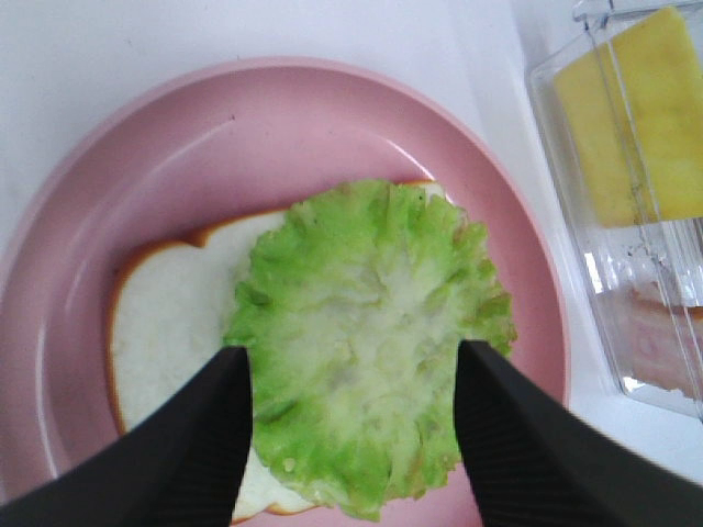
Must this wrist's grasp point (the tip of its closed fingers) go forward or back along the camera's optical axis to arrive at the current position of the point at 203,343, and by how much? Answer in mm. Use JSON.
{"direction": "forward", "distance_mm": 50}

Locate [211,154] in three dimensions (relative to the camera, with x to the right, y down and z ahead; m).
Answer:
(-0.050, -0.031, 0.195)

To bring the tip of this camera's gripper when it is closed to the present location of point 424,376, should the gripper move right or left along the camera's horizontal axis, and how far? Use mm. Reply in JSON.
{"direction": "right", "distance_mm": 28}

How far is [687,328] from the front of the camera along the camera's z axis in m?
0.234

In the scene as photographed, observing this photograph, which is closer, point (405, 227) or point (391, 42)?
point (405, 227)

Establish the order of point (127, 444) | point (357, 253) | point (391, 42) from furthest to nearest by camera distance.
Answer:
point (391, 42)
point (357, 253)
point (127, 444)

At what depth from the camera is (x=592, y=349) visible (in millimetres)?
281

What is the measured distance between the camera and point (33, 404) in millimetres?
159

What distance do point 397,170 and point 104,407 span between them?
0.137 metres

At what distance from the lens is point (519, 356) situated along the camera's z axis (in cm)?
23.5

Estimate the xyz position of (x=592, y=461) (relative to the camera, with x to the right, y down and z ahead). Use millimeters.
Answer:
(32, 30, 73)

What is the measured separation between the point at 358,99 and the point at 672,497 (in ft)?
0.551

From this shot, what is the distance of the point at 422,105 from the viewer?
0.679 feet

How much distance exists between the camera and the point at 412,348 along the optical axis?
201 millimetres

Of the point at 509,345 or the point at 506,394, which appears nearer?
the point at 506,394

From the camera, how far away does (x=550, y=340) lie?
0.230 meters

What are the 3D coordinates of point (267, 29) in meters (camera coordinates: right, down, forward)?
(-0.033, -0.084, 0.218)

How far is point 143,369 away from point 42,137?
8.4 cm

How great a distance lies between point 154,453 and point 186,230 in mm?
122

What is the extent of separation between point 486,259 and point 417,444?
0.248 ft

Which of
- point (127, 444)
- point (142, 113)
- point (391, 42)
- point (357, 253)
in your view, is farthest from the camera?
point (391, 42)

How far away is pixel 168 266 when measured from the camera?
0.173 metres

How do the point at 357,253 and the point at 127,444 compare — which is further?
the point at 357,253

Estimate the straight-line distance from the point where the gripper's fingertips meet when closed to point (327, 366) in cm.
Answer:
6.5

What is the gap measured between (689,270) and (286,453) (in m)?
0.260

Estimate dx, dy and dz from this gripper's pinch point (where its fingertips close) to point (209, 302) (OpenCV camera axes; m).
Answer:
(-0.045, -0.012, 0.052)

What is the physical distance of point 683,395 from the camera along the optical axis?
0.802ft
